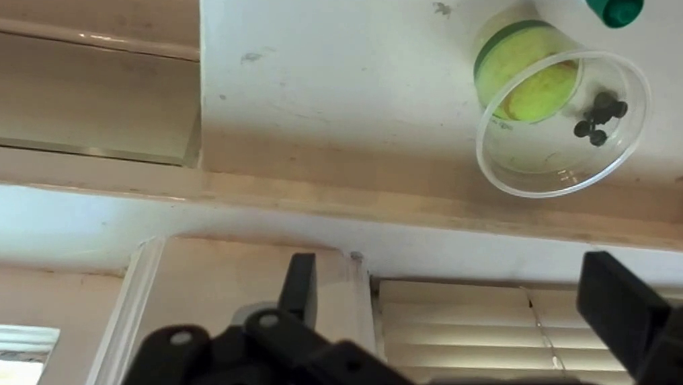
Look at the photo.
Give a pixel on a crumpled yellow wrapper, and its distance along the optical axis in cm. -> I can't tell, because I don't see any crumpled yellow wrapper.
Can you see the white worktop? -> yes
